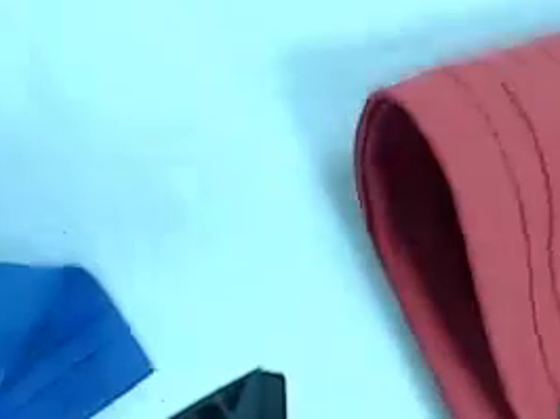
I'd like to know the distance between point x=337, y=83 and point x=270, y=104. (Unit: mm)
15 mm.
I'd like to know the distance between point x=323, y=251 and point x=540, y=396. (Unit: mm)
57 mm.
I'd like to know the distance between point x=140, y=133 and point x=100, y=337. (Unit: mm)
46 mm.
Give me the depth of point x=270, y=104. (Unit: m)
0.206 m.
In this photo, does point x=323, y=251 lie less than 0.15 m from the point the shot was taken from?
No.
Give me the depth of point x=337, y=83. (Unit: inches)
8.0 in.
